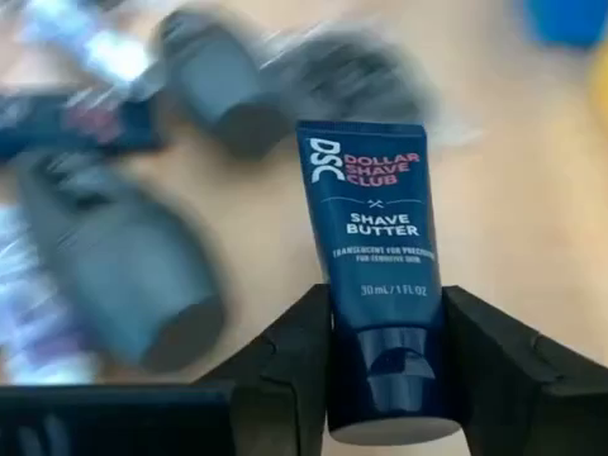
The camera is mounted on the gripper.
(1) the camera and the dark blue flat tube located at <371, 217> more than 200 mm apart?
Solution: No
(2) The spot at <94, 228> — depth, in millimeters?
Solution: That's 147 mm.
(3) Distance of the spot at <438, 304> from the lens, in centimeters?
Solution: Its depth is about 8.8 cm.
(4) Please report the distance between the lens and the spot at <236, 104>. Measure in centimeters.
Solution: 19.0 cm or so.
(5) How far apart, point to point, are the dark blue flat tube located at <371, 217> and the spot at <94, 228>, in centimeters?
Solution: 10.1 cm
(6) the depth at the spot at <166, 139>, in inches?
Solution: Estimated at 9.1 in.
